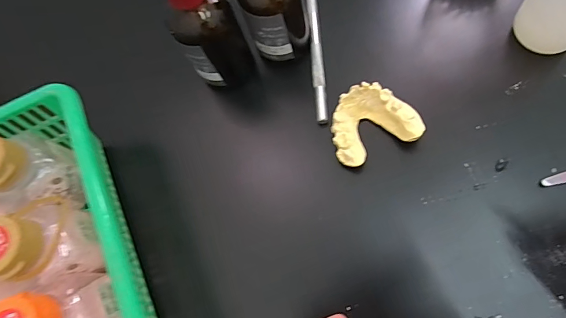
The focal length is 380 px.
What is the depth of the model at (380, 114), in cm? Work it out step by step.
Edge pixels: (335, 155), (420, 116)
Actual size ≈ 6.5 cm
Size in pixels = √((420 − 335)² + (155 − 116)²) = 94 px
Distance from the camera = focal length × actual size / size in pixels = 380 × 6.5 / 94 = 26.3 cm
